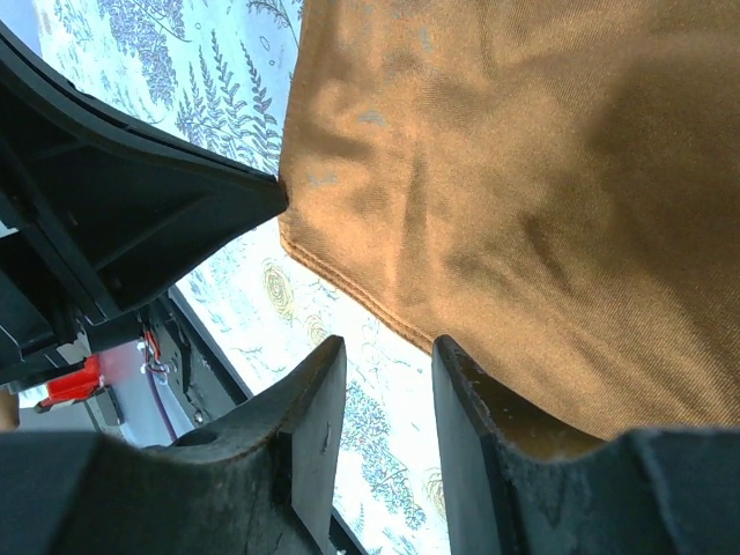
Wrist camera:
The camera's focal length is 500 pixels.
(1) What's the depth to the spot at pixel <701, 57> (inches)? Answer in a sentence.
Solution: From the viewpoint of this photo, the spot at pixel <701, 57> is 4.0 inches away.
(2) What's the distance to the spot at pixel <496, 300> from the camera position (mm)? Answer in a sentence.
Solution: Seen from the camera, the spot at pixel <496, 300> lies at a depth of 161 millimetres.
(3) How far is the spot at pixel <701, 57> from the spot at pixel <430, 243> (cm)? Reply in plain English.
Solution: Straight-line distance, the spot at pixel <701, 57> to the spot at pixel <430, 243>: 9.5 centimetres.
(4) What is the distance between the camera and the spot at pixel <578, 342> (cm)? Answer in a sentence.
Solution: Seen from the camera, the spot at pixel <578, 342> lies at a depth of 14.2 centimetres.
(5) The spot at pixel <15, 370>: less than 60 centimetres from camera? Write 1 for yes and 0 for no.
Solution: 1
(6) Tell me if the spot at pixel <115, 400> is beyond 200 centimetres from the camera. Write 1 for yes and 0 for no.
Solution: 0
